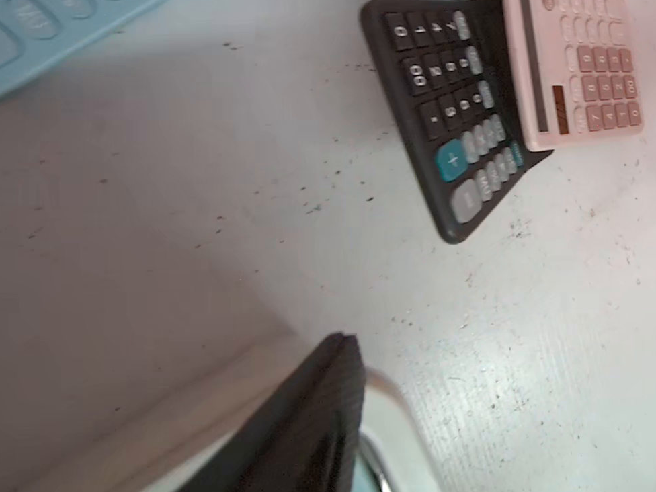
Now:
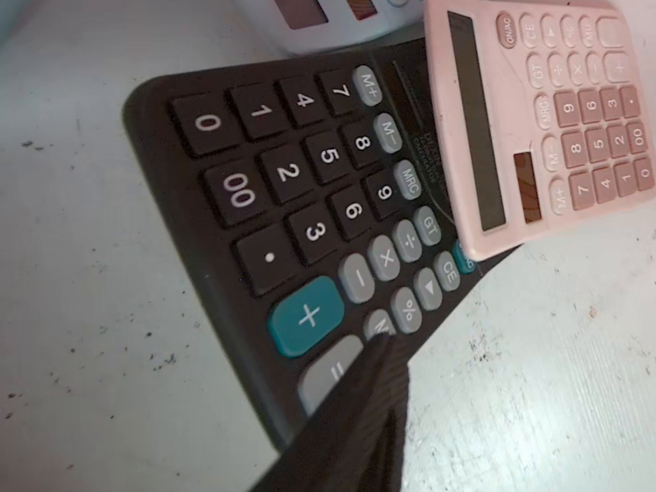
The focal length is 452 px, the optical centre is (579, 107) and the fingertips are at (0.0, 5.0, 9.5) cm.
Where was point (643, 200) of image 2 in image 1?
[632, 133]
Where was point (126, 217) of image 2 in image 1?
[290, 104]
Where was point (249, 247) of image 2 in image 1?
[425, 110]
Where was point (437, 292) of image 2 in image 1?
[505, 171]
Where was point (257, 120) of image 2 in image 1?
[418, 35]
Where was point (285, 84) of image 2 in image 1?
[427, 15]
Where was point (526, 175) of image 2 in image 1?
[559, 102]
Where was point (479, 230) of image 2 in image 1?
[537, 130]
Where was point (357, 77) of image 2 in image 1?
[456, 18]
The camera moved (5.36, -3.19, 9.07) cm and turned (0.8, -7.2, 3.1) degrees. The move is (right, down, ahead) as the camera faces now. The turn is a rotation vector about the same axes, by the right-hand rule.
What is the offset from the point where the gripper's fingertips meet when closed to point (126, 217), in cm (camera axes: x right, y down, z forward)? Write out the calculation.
Same point in image 1: (290, 104)
Lens distortion: small
With the camera's turn undone = (290, 104) rotated by (-0.8, 7.2, -3.1) degrees = (365, 123)
Disparity in x = 365 - 126 = 239 px
Pixels from centre = 365 - 579 = -214 px
Depth = (focal length * move right - pixels from centre * move ahead) / disparity = (452 * 5.36 - (-214) * 9.07) / 239 = (2422.72 - (-1940.98)) / 239 = 4363.7 / 239 = 18.3 cm
Right of the camera ~ -18.5 cm
Down from the camera ~ 4.2 cm
Offset = (right, down, depth) - fingertips = (-18.5, 4.2, 18.3) - (0.0, 5.0, 9.5) = (-18.5, -0.8, 8.8) cm
If I closed now, would that point be between the fingertips? no
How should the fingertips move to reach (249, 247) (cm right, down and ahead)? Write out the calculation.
Same point in image 1: (425, 110)
Lens distortion: small
With the camera's turn undone = (425, 110) rotated by (-0.8, 7.2, -3.1) degrees = (487, 123)
Disparity in x = 487 - 249 = 238 px
Pixels from centre = 487 - 579 = -92 px
Depth = (focal length * move right - pixels from centre * move ahead) / disparity = (452 * 5.36 - (-92) * 9.07) / 238 = (2422.72 - (-834.44)) / 238 = 3257.16 / 238 = 13.7 cm
Right of the camera ~ -10.1 cm
Down from the camera ~ 4.0 cm
Offset = (right, down, depth) - fingertips = (-10.1, 4.0, 13.7) - (0.0, 5.0, 9.5) = (-10.1, -1.0, 4.2) cm
If I closed now, would that point be between the fingertips? no
